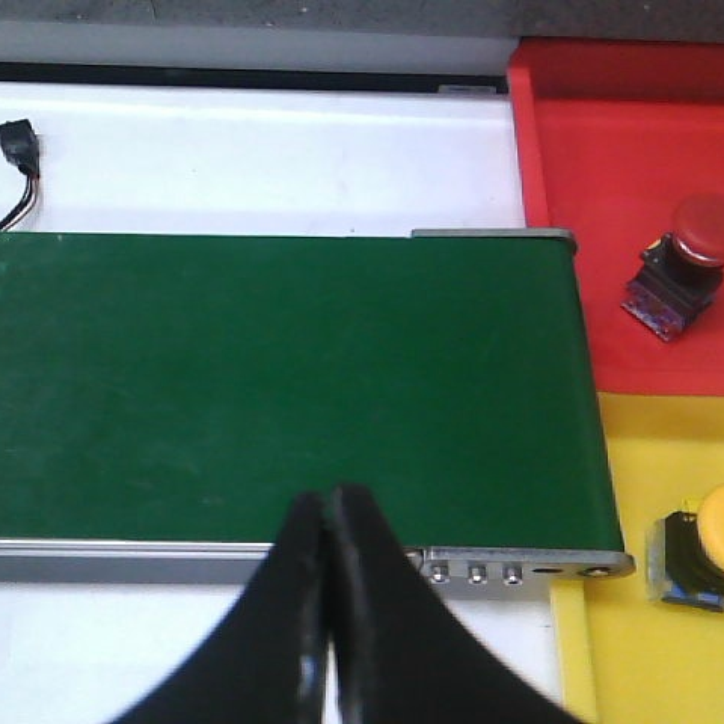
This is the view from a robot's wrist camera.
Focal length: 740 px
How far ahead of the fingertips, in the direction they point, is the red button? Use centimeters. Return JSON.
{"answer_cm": 24.8}
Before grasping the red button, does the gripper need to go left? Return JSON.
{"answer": false}
